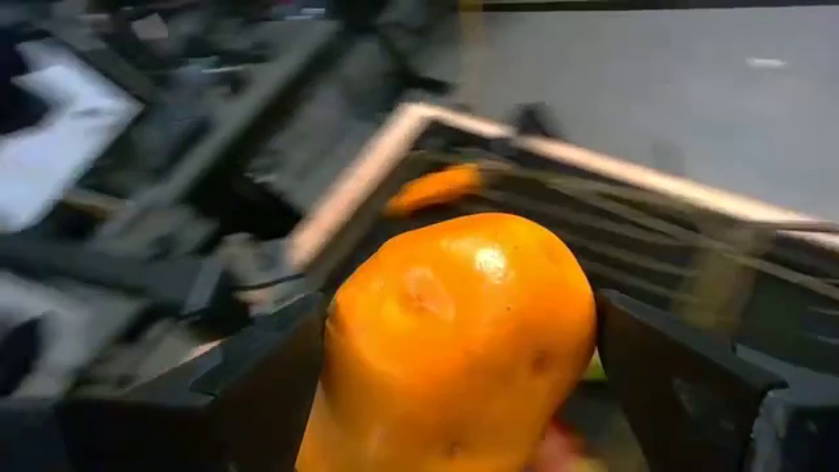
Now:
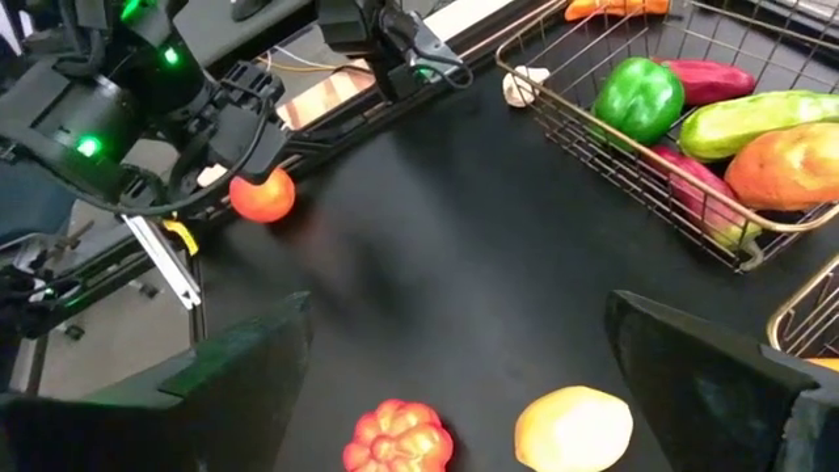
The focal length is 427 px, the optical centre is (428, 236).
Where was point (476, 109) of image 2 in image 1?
hidden
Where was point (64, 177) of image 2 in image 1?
moved
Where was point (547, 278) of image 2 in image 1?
out of view
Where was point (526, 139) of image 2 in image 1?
hidden
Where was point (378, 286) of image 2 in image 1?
out of view
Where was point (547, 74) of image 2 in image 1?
hidden
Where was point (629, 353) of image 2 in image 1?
on the gripper
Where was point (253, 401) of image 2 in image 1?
on the gripper
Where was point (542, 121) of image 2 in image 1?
hidden
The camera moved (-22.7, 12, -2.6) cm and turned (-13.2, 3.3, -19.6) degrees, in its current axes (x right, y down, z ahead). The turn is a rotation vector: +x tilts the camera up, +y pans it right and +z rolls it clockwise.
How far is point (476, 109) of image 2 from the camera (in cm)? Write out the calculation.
In image 1: hidden, so can't triangulate
Depth ≈ 54.8 cm
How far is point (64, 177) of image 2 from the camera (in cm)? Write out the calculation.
In image 1: it moved, so can't triangulate
Depth ≈ 27.1 cm
